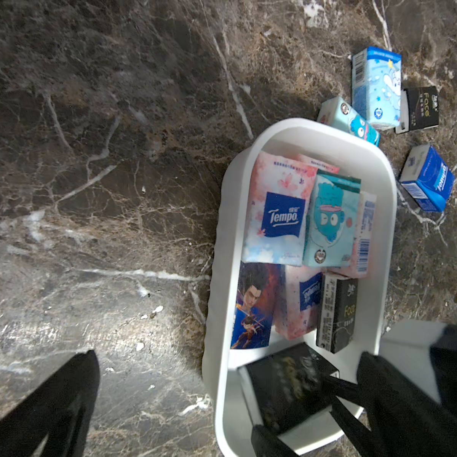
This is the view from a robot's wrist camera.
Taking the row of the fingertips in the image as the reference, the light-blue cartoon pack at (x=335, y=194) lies above it.
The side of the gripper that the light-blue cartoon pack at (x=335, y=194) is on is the right.
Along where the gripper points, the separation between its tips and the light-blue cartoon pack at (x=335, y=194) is 128mm.
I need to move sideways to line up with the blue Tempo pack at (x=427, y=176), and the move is 239mm to the right.
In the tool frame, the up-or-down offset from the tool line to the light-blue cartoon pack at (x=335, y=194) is 14mm up.
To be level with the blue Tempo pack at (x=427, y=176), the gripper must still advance 244mm.
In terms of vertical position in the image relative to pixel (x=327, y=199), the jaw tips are further down.
